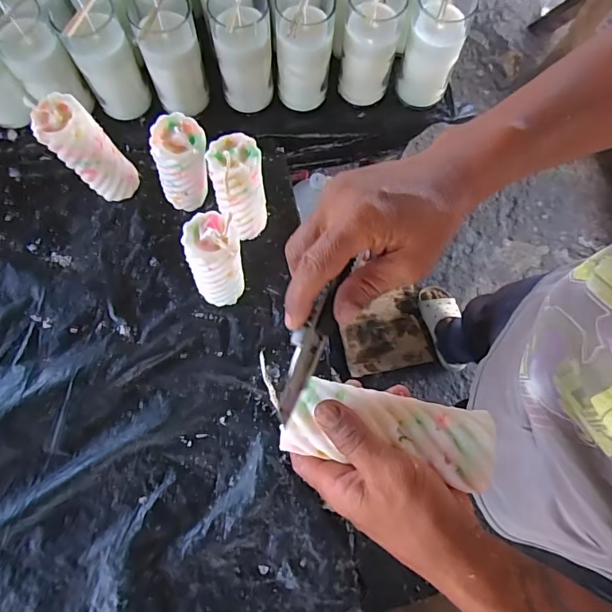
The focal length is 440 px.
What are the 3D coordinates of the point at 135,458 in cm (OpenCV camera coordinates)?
(-18.6, 16.6, 48.1)

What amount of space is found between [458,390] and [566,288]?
3.041 feet

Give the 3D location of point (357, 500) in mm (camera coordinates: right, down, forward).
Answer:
(31, 119, 271)

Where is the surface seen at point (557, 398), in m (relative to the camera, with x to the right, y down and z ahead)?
(0.189, 0.070, 0.331)

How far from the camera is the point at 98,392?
491 mm

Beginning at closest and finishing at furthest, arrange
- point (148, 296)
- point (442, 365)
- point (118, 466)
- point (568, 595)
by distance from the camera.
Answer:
point (568, 595), point (118, 466), point (148, 296), point (442, 365)

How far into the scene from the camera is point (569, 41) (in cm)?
137.3

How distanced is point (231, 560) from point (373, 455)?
297 millimetres

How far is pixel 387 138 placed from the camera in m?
0.644

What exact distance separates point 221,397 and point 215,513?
0.405 feet

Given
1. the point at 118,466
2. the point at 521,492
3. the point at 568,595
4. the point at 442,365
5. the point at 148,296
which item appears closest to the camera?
the point at 568,595

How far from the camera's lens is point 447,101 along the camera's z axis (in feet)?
1.971

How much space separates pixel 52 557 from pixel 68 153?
1.388ft

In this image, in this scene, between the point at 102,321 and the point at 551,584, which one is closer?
the point at 551,584

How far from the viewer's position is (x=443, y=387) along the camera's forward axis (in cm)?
123.0

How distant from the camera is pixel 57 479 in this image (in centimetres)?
47.5

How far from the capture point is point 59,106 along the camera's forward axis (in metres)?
0.432

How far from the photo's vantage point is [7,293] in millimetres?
520

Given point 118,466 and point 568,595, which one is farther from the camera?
point 118,466

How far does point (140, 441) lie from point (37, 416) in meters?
0.113

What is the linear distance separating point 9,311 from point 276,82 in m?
0.429

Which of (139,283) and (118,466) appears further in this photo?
(139,283)

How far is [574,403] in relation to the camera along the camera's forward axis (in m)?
0.310
